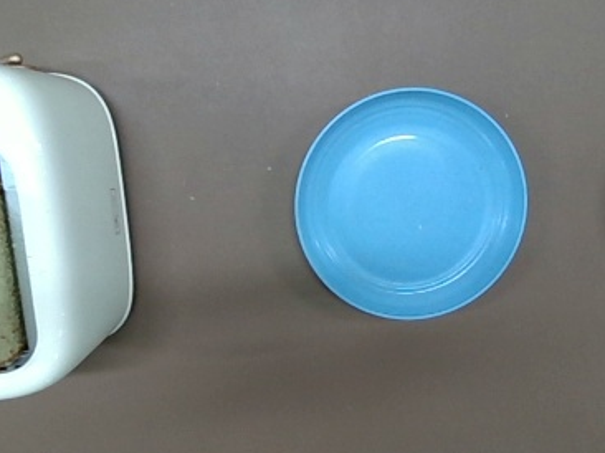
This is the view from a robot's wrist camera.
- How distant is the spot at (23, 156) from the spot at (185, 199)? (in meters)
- 0.181m.
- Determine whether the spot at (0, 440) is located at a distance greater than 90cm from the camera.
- No.
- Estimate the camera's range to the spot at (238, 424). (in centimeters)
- 59.9cm.
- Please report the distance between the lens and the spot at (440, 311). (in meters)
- 0.565m.
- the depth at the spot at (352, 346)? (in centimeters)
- 58.8cm.
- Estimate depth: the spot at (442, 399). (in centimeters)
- 59.6cm.
